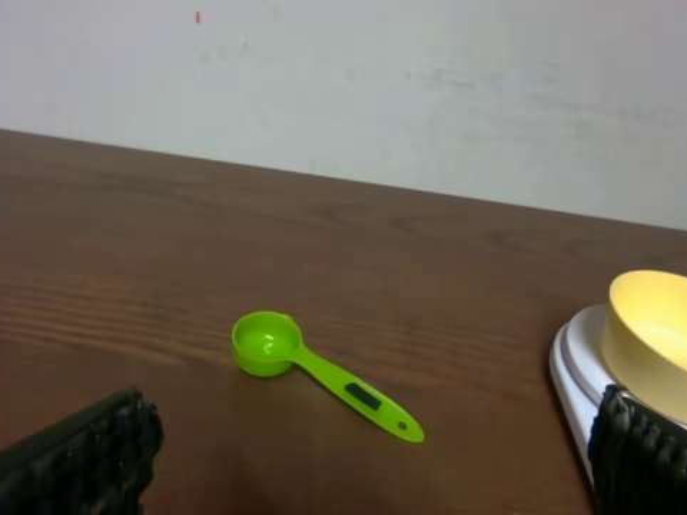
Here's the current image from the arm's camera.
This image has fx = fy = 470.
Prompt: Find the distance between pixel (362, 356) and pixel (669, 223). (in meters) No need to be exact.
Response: 0.53 m

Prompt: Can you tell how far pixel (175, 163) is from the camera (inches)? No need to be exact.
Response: 23 in

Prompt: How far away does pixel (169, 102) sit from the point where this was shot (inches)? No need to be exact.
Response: 23 in

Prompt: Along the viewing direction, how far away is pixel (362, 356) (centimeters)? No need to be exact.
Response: 34 cm

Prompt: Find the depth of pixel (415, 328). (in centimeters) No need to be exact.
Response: 37 cm

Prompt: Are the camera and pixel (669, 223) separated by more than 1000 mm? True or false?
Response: False

